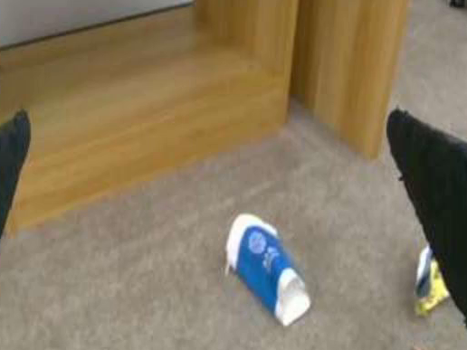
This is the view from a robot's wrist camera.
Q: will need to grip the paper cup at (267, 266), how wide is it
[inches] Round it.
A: 3 in.
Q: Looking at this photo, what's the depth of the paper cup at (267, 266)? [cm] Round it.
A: 58 cm.
